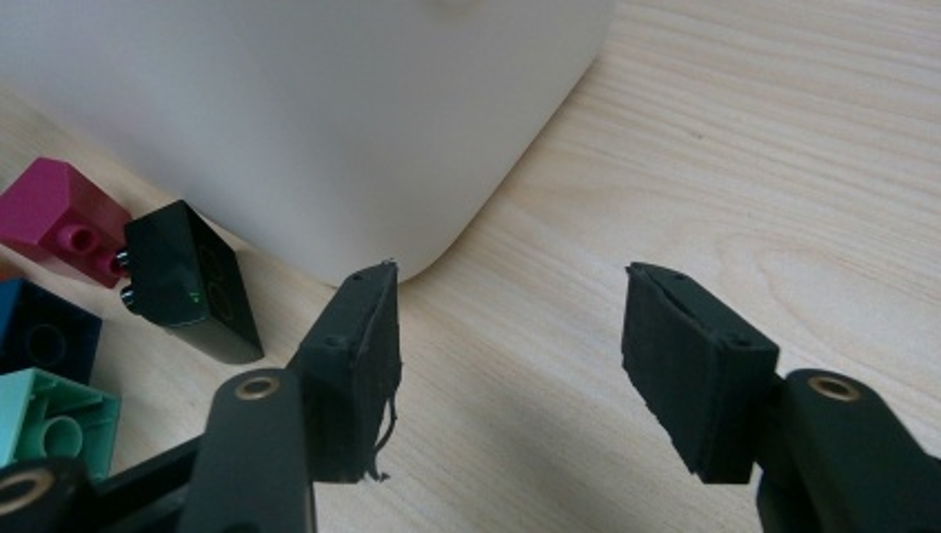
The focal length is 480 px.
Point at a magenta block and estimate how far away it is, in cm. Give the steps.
Pixel: (63, 220)
Opposite edges: (47, 267), (90, 179)
Size in the image = sqrt((90 - 47)**2 + (267 - 179)**2) = 98 px
Actual size ~ 3.3 cm
Depth = focal length * actual size / size in the image = 480 * 3.3 / 98 = 16.2 cm
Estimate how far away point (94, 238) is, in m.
0.161
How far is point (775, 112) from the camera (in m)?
0.182
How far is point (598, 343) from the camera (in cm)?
14.6
